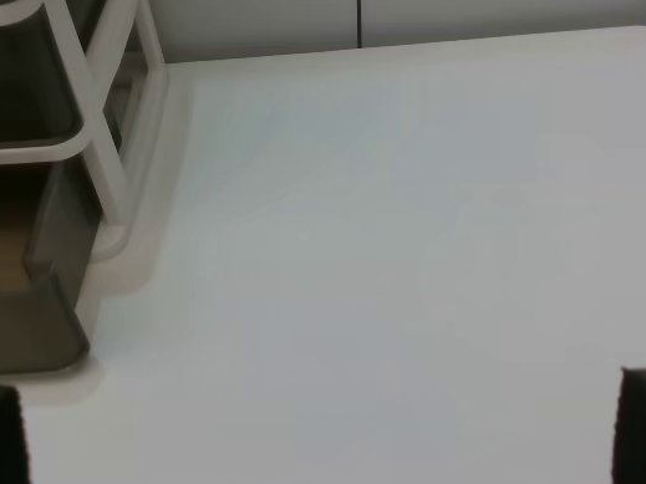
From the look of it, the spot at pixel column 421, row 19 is 0.742 m from the camera.
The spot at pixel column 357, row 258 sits 0.518 m from the camera.
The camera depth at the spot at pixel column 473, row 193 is 0.561 m.
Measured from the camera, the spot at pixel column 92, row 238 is 0.516 m away.
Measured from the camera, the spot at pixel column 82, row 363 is 0.462 m away.
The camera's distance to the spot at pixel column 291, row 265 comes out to 0.515 m.
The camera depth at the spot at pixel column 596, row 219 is 0.535 m.
